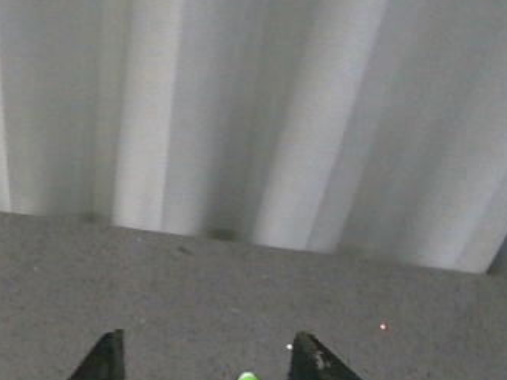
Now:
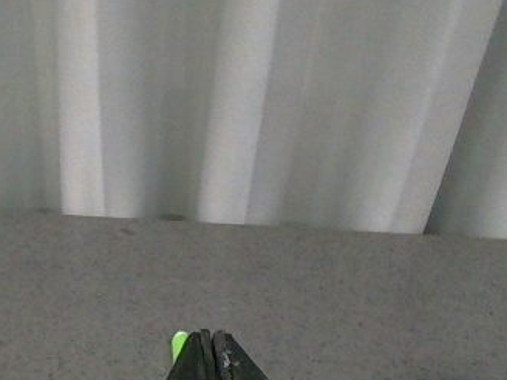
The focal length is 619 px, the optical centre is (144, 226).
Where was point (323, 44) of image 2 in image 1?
[410, 72]
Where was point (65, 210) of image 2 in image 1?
[117, 222]
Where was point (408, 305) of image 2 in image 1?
[478, 355]
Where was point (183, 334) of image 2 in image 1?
[249, 375]
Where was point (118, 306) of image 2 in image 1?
[178, 336]
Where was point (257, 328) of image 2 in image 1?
hidden
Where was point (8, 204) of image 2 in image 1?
[57, 209]
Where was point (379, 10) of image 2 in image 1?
[475, 41]
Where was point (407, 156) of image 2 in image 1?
[485, 196]
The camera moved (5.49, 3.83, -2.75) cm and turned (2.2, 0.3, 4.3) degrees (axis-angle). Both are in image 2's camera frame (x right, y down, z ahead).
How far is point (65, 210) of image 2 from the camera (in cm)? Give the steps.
Same point in image 1: (117, 222)
Lens distortion: small
With the camera's turn undone = (117, 222) rotated by (-2.2, -0.3, -4.3) degrees = (114, 248)
Parallax in x = 114 − 65 = 49 px
Pixels from centre = 114 − 144 = -30 px
Depth = (focal length × move right − pixels from centre × move ahead) / parallax = (619 × 5.49 − (-30) × (-2.75)) / 49 = (3398.31 − 82.5) / 49 = 3315.81 / 49 = 67.7 cm
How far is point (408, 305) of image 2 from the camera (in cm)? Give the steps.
Same point in image 1: (478, 355)
Lens distortion: small
With the camera's turn undone = (478, 355) rotated by (-2.2, -0.3, -4.3) degrees = (486, 354)
Parallax in x = 486 − 408 = 78 px
Pixels from centre = 486 − 144 = 342 px
Depth = (focal length × move right − pixels from centre × move ahead) / parallax = (619 × 5.49 − 342 × (-2.75)) / 78 = (3398.31 − (-940.5)) / 78 = 4338.81 / 78 = 55.6 cm
